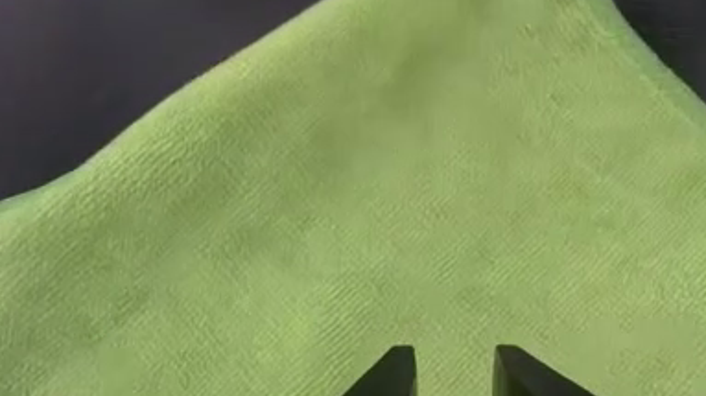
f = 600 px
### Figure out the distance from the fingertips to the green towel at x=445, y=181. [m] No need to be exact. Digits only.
0.10

